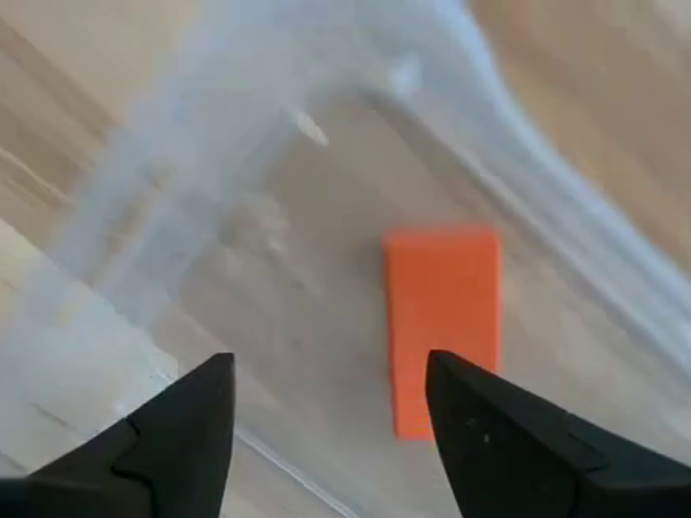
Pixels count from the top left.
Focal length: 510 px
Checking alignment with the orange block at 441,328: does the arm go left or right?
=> right
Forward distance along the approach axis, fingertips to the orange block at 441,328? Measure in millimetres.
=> 44
